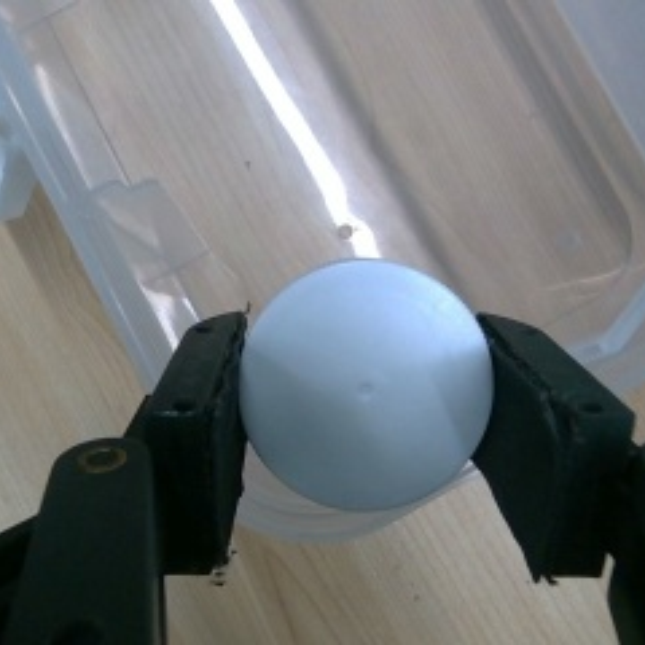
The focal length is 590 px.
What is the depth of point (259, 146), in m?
0.241
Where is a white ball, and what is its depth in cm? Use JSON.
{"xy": [366, 358], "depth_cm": 8.6}
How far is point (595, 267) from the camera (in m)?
0.241
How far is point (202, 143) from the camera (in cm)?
24.1
